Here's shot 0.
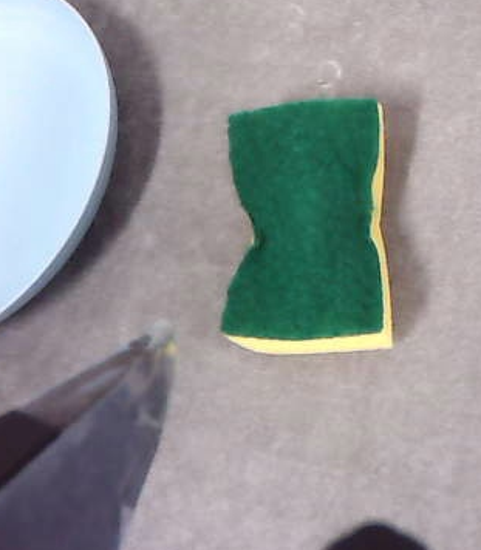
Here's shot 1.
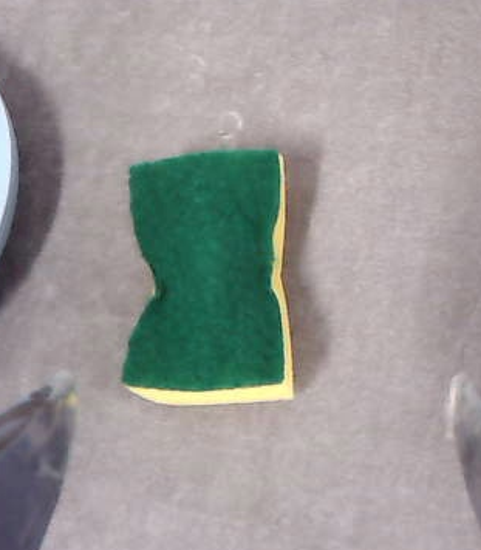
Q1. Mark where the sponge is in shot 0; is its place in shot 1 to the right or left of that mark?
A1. left

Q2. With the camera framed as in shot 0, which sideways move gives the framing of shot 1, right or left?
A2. right

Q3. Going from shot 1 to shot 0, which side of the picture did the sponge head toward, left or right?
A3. right

